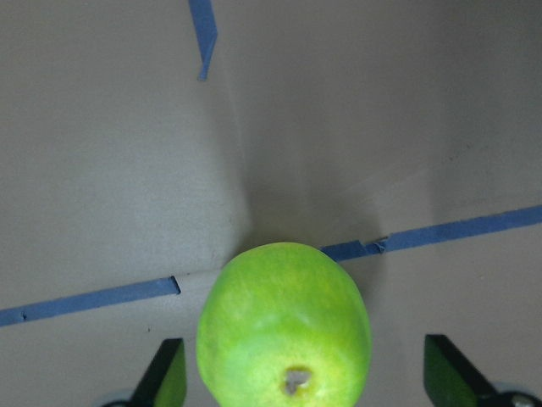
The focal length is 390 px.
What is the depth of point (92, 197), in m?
0.20
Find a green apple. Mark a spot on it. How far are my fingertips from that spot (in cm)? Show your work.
Where the fingertips would meet: pixel (301, 346), depth: about 16.0 cm
Green apple: pixel (283, 339), depth: about 14.9 cm
Ahead = object depth - fingertip depth = 14.9 - 16.0 = -1.1 cm
Right of the fingertips: about -0.8 cm
Down from the fingertips: about -0.7 cm
Total distance = sqrt(ahead^2 + right^2 + down^2) = sqrt((-1.1)^2 + (-0.8)^2 + (-0.7)^2) = 1.5 cm
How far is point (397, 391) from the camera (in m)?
0.23
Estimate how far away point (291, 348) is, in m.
0.15
